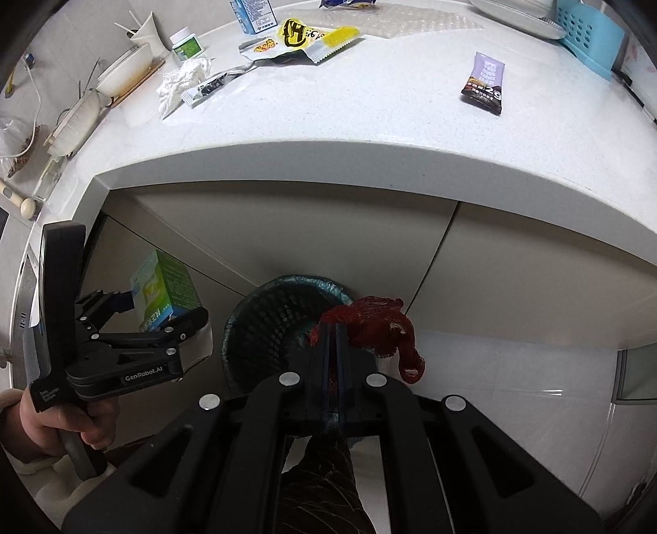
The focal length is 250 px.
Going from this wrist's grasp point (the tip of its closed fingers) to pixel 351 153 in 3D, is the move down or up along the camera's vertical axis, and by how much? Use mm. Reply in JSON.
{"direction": "up", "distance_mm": 97}

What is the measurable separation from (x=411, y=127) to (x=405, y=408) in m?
0.125

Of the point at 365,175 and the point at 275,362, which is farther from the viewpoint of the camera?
the point at 275,362

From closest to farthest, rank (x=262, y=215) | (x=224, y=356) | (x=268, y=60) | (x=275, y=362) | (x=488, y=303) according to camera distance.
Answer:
1. (x=268, y=60)
2. (x=262, y=215)
3. (x=488, y=303)
4. (x=224, y=356)
5. (x=275, y=362)

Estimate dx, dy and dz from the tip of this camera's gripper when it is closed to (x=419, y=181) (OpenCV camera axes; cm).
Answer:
(4.6, -8.4, 0.1)

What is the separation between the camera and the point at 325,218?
0.242 meters

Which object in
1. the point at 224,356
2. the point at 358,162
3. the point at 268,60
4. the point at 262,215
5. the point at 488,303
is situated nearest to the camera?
the point at 358,162

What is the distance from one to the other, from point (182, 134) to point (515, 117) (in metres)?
0.242

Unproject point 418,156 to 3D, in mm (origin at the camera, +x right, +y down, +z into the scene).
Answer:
(42, -55, 113)

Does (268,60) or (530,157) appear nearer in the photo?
(530,157)

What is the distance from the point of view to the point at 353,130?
0.118 meters

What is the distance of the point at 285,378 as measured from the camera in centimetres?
7.8

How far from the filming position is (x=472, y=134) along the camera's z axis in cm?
10.5

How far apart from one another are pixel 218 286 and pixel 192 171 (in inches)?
17.70

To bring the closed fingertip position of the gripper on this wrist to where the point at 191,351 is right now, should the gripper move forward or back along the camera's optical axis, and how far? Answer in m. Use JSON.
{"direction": "forward", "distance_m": 0.038}

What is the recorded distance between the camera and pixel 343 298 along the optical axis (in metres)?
0.421

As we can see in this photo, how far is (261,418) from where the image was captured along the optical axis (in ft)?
0.196

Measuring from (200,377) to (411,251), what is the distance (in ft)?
1.865

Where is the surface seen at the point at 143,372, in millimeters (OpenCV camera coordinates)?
(-115, 63, 110)

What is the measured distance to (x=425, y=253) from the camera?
25.8cm

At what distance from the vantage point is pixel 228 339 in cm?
43.9

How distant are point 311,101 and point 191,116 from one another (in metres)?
0.119

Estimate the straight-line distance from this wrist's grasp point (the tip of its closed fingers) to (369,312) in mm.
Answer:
28

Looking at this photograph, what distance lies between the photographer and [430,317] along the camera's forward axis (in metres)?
0.570

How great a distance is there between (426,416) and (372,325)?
75 mm

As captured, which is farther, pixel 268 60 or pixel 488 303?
pixel 488 303

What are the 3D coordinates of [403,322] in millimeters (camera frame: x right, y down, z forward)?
(40, 32, 143)
